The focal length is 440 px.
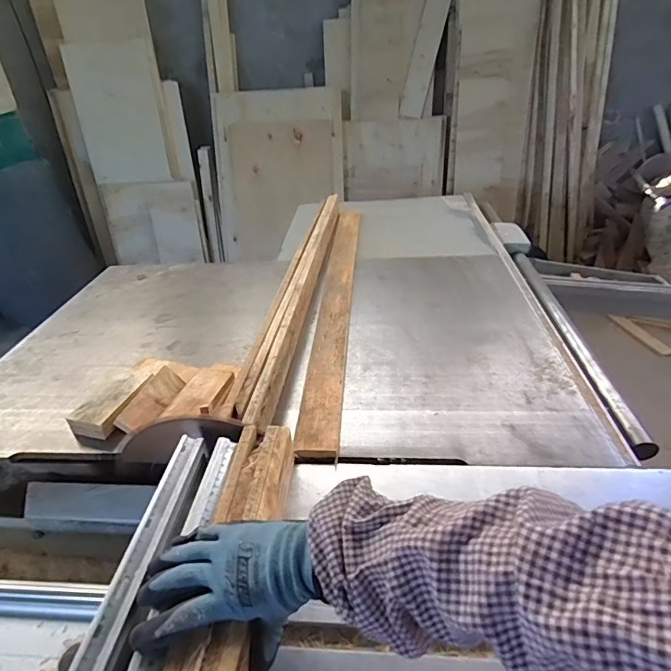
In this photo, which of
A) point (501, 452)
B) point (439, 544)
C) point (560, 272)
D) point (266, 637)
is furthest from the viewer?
point (560, 272)

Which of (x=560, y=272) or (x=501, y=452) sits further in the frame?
(x=560, y=272)

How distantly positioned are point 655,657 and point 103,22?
2.693m

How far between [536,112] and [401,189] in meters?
0.704

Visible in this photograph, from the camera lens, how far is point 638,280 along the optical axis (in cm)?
120.2

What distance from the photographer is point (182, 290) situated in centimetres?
101.6

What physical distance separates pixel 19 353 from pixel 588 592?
96.1 centimetres

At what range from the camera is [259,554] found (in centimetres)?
38.0

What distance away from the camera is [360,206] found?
54.17 inches

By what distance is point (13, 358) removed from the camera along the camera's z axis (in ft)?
2.690

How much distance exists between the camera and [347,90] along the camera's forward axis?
2139 mm

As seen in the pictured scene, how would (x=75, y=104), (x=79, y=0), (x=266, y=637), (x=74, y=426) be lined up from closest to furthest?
(x=266, y=637) < (x=74, y=426) < (x=79, y=0) < (x=75, y=104)

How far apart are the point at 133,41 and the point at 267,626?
2515 millimetres

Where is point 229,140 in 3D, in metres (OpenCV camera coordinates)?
(-0.533, -0.981, 2.200)

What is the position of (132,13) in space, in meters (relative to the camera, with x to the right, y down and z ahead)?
(-0.932, -1.472, 2.007)

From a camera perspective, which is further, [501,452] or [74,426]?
[74,426]

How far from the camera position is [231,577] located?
368 millimetres

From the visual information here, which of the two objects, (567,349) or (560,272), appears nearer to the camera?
(567,349)

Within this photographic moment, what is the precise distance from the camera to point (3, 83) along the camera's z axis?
1954 mm

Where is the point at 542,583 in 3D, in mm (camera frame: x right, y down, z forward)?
(104, 125, 219)

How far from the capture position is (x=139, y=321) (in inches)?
35.86

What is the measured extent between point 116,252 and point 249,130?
1.032 metres

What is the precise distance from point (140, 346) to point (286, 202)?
5.360 feet
